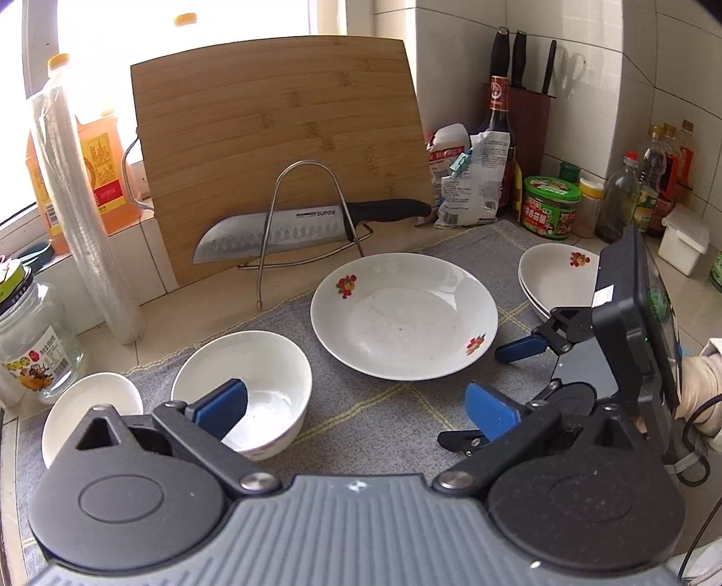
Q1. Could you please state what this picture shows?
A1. The picture shows a tiled kitchen counter holding crockery, bottles and kitchen tools on and around a grey cloth, with gripping devices in the foreground and at the right.

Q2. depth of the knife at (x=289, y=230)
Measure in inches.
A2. Roughly 14 in.

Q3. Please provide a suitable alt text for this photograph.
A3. A kitchen counter with white dishes, a cutting board and a large knife, viewed from above a gripper.

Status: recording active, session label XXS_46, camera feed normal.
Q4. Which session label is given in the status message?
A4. XXS_46

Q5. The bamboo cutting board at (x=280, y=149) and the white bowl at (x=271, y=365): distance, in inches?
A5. Straight line: 9 in.

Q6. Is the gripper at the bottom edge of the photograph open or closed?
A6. It is open.

